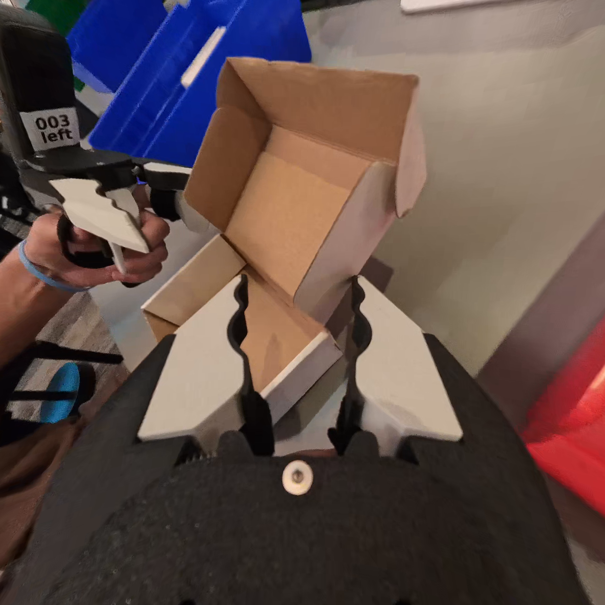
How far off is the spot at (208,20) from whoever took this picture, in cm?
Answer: 40.6
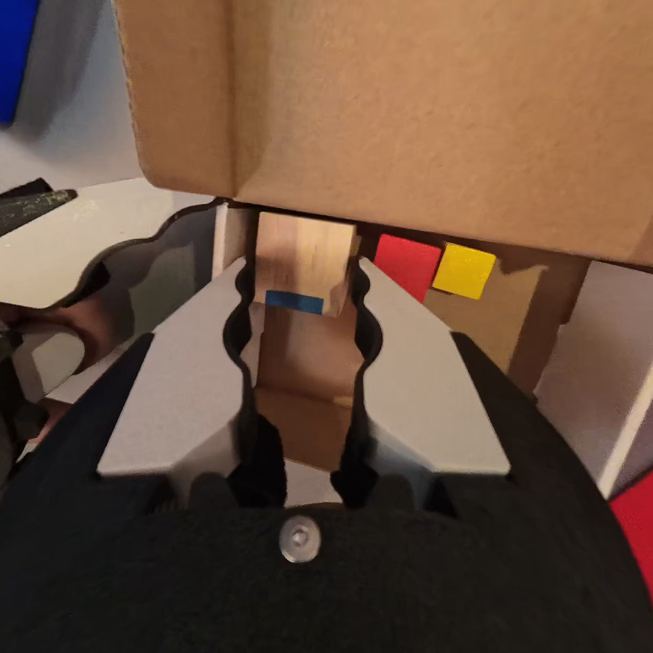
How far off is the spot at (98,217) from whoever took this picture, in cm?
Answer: 10.9
